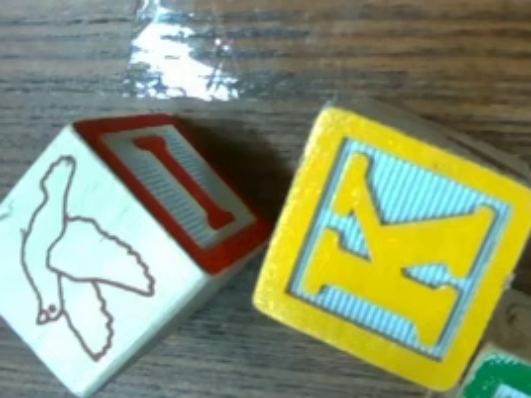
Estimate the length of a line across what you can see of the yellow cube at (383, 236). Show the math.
True size ≈ 2.9 cm
Edge pixels: (289, 198), (508, 286)
Size in pixels = √((508 − 289)² + (286 − 198)²) = 236 px
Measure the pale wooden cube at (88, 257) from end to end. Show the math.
True size ≈ 3.9 cm
Edge pixels: (13, 326), (201, 154)
Size in pixels = √((201 − 13)² + (326 − 154)²) = 255 px
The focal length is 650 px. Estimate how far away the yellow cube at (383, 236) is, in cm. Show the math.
Depth = focal length × true size ÷ size in pixels = 650 × 2.9 ÷ 236 = 8.0 cm
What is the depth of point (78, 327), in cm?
9.3
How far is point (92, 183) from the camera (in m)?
0.088
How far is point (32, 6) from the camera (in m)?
0.118
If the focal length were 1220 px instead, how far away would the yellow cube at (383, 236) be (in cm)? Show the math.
Depth = focal length × true size ÷ size in pixels = 1220 × 2.9 ÷ 236 = 15.0 cm
